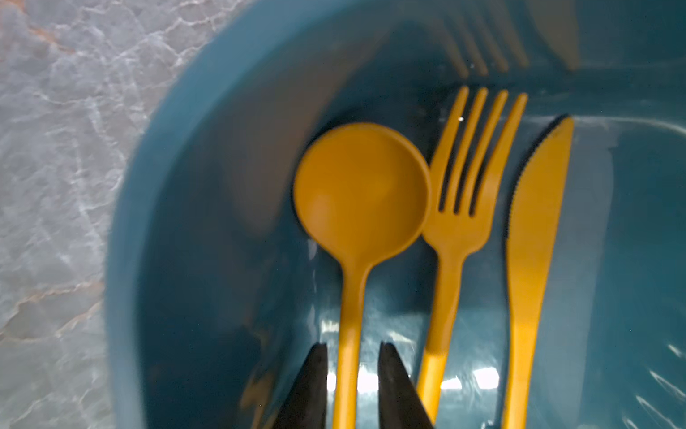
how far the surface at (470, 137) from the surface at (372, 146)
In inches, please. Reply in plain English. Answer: The surface at (470, 137) and the surface at (372, 146) are 1.2 inches apart.
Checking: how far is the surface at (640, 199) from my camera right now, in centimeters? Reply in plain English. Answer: From the lens, the surface at (640, 199) is about 9.1 centimeters away.
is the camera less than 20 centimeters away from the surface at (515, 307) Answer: Yes.
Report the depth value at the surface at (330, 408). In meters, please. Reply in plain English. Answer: In this image, the depth of the surface at (330, 408) is roughly 0.115 meters.
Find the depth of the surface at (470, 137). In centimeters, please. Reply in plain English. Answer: Measured from the camera, the surface at (470, 137) is 9.2 centimeters away.
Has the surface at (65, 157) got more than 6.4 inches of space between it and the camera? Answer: No.
